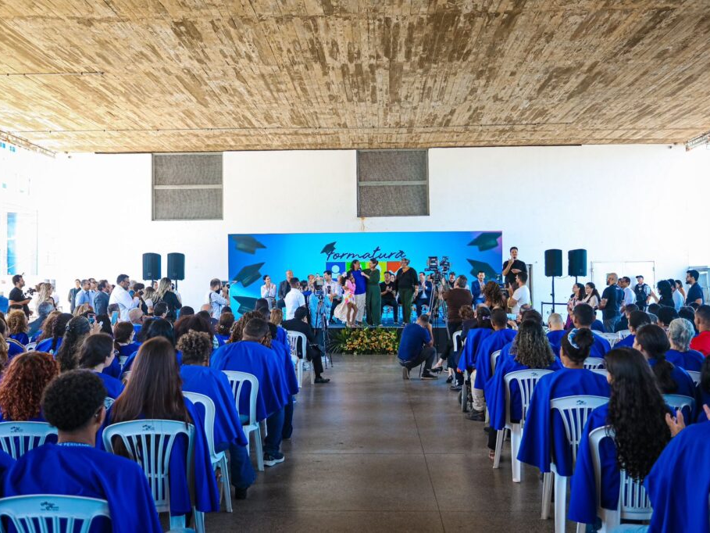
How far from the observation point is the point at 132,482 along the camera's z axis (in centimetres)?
186

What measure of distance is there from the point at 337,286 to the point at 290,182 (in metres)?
2.86

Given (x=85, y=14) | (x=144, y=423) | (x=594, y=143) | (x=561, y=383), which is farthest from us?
(x=594, y=143)

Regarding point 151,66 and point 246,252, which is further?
point 246,252

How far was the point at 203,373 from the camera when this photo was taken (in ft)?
11.0

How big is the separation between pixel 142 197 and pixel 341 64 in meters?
7.78

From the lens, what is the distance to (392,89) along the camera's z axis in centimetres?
1000

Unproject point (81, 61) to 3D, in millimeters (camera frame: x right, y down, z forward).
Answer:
(-3839, -2882, 8647)

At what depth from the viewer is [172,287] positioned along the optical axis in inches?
496

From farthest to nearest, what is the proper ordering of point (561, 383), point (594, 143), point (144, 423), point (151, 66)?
point (594, 143) → point (151, 66) → point (561, 383) → point (144, 423)

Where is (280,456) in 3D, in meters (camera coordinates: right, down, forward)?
(-0.58, 1.47, 4.72)

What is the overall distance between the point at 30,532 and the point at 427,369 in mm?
7119

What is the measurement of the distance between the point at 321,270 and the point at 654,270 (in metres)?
7.84

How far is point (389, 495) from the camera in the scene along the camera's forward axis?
12.8 feet

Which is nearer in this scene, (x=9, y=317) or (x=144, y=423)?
(x=144, y=423)

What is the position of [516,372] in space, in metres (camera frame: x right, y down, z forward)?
(1.08, 0.71, 4.05)

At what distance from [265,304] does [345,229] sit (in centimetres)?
819

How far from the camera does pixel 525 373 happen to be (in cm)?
404

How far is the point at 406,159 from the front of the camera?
14.6 m

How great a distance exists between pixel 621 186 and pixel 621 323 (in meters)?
7.39

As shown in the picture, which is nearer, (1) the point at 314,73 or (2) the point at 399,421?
(2) the point at 399,421

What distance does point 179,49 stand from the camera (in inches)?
324

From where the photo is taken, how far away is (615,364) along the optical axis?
2.43m
